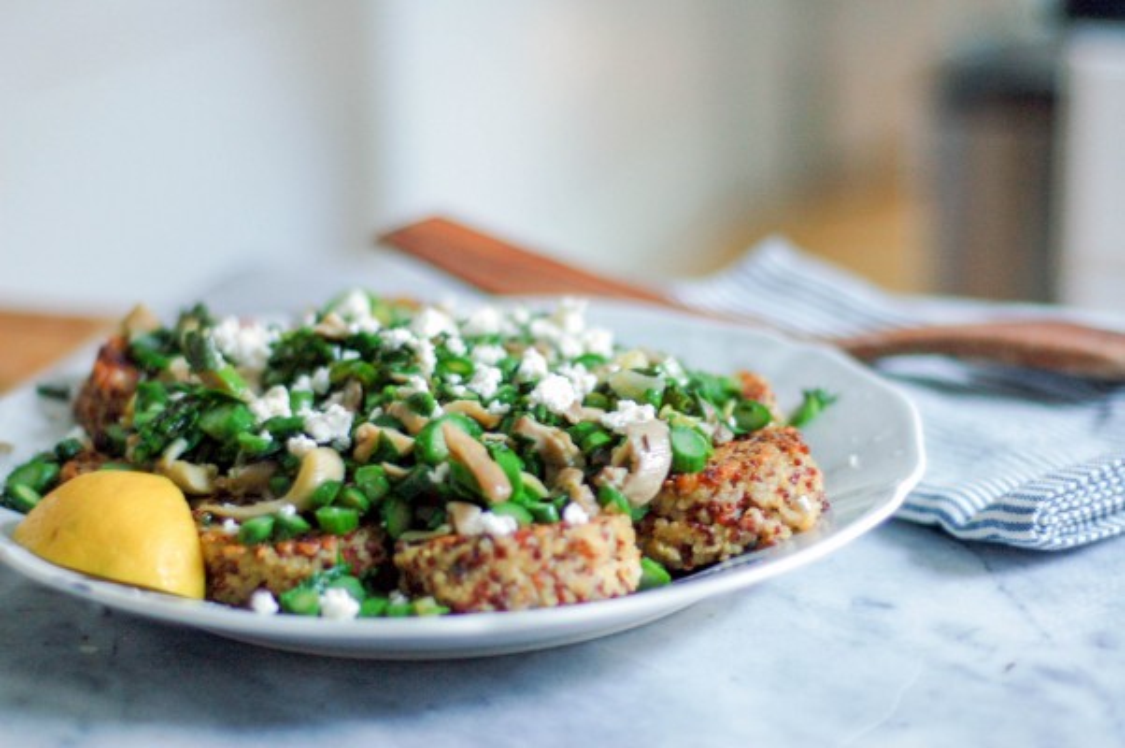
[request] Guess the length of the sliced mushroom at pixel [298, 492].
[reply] 4.5 centimetres
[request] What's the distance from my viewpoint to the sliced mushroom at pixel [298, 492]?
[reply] 68.3 centimetres
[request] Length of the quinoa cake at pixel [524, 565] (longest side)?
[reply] 7.0 centimetres
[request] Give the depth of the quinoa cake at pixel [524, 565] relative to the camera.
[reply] 64.1 centimetres
